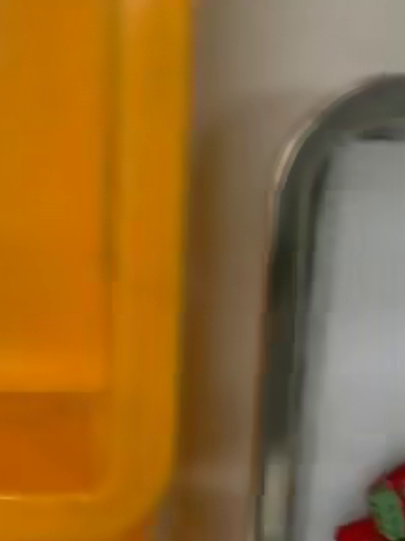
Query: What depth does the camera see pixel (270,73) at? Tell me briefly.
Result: Roughly 0.249 metres from the viewpoint.
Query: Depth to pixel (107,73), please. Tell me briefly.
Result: Depth: 0.245 metres.
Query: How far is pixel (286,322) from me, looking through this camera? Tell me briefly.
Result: Approximately 0.243 metres.
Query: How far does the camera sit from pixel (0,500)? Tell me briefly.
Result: Somewhere near 0.203 metres.
